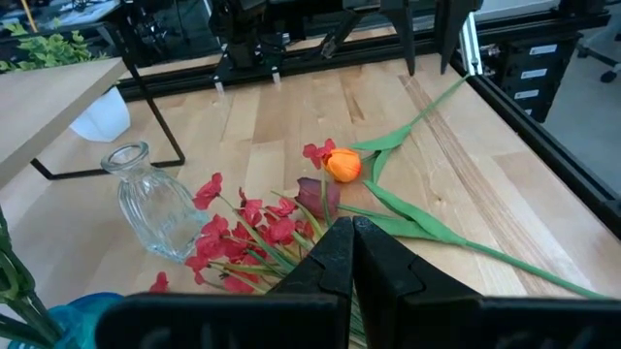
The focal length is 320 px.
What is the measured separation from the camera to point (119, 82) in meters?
0.632

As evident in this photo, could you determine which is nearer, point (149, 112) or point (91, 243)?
point (91, 243)

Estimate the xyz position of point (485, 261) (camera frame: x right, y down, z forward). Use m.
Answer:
(0.145, 0.070, 0.263)

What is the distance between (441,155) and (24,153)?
378 millimetres

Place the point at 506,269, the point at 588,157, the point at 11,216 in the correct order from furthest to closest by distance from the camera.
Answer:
1. the point at 588,157
2. the point at 11,216
3. the point at 506,269

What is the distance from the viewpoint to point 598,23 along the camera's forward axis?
54.9 centimetres

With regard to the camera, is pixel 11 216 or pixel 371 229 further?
pixel 11 216

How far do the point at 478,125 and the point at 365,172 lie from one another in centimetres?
17.0

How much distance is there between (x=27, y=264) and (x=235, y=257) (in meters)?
0.245

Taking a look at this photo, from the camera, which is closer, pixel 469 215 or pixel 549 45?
pixel 469 215

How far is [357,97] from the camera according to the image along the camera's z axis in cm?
49.5

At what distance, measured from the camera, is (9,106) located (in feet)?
0.862

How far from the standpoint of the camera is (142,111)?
56.7 cm

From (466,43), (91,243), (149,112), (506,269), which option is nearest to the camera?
(506,269)

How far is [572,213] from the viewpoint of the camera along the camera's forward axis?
0.285 m

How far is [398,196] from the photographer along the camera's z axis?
32.8cm

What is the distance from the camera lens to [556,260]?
254 millimetres

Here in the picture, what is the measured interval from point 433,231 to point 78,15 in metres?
2.135

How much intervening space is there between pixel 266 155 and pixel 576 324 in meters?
0.393

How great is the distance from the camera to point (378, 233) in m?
0.089

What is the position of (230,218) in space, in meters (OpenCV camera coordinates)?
(-0.089, 0.044, 0.338)

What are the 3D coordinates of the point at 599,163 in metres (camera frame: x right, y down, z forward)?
(1.303, -0.066, 1.416)

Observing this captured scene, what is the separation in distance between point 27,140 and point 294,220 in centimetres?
21.2
